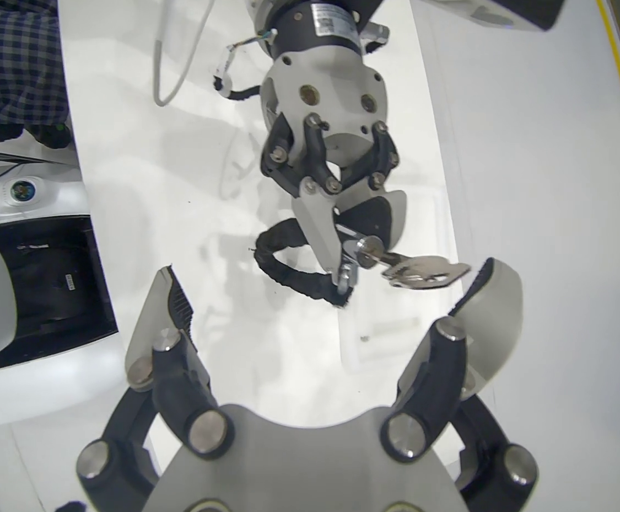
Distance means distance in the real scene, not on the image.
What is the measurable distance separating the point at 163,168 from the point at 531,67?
194.3 cm

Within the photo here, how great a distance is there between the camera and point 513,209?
130.2 cm

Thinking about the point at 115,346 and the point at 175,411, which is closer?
the point at 175,411

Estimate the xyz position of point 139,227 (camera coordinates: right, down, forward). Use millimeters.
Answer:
(-249, -42, 381)

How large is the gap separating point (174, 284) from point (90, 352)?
0.670m

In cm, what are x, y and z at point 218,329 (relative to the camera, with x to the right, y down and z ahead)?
(-14.5, 11.3, 41.3)

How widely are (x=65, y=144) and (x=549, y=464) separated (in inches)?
110.83

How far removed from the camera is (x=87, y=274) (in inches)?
25.80

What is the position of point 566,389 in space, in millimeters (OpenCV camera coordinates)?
(1571, 825, 1459)

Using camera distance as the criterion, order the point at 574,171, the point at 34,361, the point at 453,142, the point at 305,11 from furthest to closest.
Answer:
the point at 574,171 > the point at 453,142 > the point at 34,361 > the point at 305,11

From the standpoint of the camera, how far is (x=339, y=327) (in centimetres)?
46.1

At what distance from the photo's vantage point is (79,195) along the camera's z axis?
57.1cm

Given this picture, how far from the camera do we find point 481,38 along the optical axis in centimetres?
120.5

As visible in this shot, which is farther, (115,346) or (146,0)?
(115,346)

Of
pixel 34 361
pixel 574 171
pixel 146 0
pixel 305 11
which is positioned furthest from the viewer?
pixel 574 171

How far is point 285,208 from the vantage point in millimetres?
433

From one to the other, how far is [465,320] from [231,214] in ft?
1.260

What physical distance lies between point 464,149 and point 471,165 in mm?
85

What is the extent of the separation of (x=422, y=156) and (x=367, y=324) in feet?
1.071

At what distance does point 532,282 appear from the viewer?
4.448ft

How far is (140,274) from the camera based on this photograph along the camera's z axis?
1.256ft

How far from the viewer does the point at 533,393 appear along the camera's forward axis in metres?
1.385
